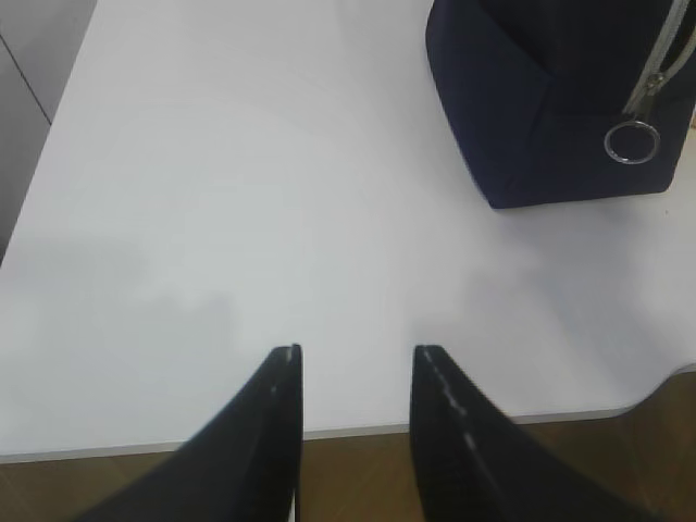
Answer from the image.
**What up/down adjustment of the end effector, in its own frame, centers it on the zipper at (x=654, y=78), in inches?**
Go 1.9 inches up.

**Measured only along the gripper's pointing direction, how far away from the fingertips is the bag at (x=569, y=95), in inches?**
The bag at (x=569, y=95) is 9.1 inches ahead.

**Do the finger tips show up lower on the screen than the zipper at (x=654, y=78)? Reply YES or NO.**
YES.

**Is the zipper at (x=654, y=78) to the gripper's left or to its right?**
Hmm, right.

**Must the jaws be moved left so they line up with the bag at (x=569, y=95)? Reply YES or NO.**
NO.

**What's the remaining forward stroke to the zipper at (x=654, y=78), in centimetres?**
It's 22.7 centimetres.

